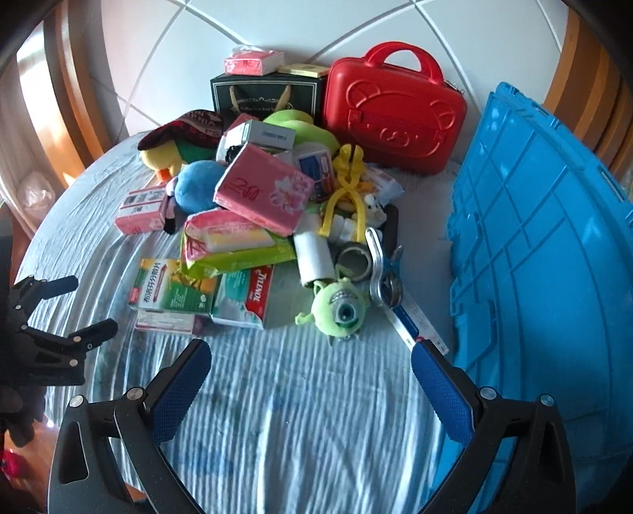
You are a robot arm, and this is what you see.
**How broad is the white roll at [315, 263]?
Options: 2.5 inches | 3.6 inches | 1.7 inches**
1.7 inches

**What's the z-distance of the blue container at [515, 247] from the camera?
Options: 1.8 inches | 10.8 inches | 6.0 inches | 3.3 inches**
6.0 inches

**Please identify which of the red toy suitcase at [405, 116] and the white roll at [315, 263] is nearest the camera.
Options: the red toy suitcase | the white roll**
the white roll

